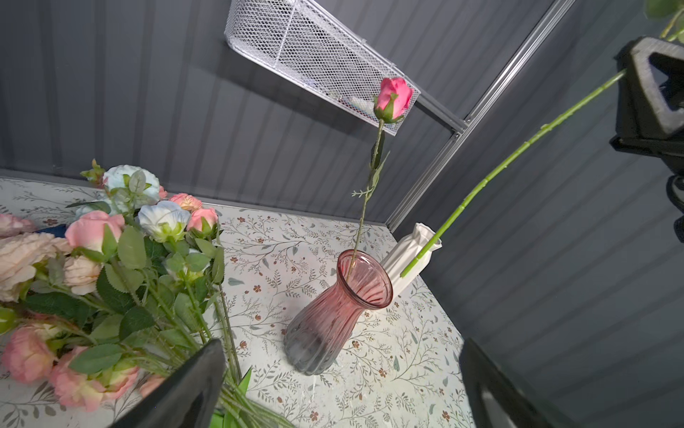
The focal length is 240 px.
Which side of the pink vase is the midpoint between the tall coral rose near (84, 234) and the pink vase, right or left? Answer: left
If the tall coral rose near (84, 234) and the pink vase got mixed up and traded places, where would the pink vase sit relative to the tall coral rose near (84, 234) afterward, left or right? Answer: left
